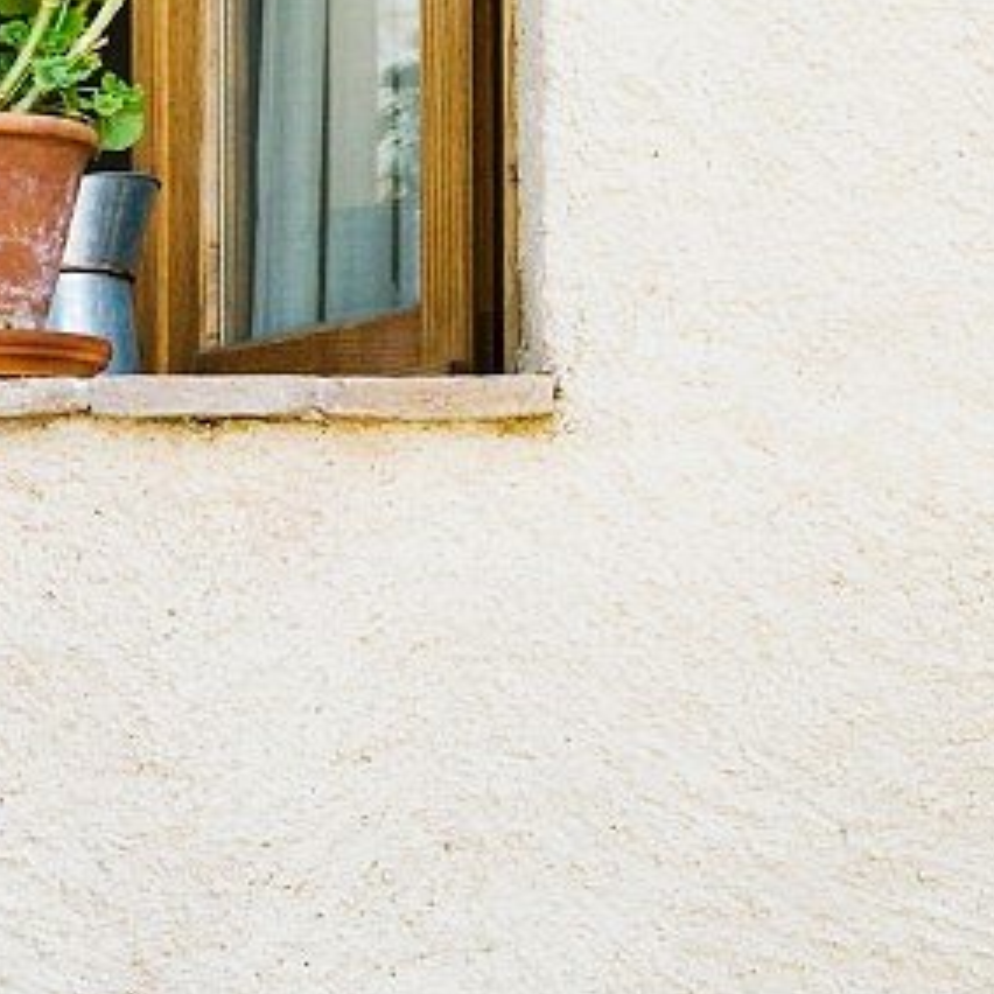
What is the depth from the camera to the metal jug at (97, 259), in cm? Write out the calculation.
Opposite edges: (130, 166), (110, 373)
Physical size parallel to the image plane ~ 22.8 cm
Size in pixels = sqrt((130 - 110)**2 + (373 - 166)**2) = 208 px
Focal length ~ 3960 px
Distance = focal length * physical size / size in pixels = 3960 * 22.8 / 208 = 434.1 cm
